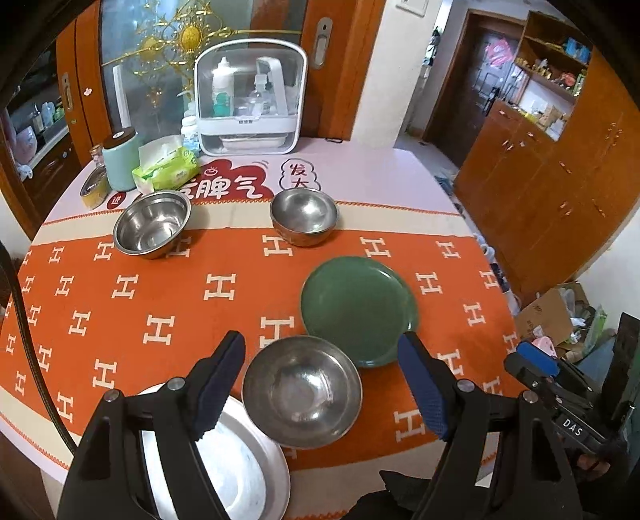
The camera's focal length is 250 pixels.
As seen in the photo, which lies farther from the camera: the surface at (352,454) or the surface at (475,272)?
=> the surface at (475,272)
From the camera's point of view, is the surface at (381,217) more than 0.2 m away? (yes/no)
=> yes
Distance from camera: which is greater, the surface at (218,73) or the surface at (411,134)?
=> the surface at (411,134)
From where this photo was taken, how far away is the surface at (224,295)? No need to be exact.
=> roughly 0.34 m
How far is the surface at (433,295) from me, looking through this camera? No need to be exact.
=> roughly 0.39 m
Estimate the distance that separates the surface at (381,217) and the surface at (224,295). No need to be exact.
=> roughly 0.34 m
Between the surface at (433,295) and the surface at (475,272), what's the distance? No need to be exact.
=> roughly 0.15 m
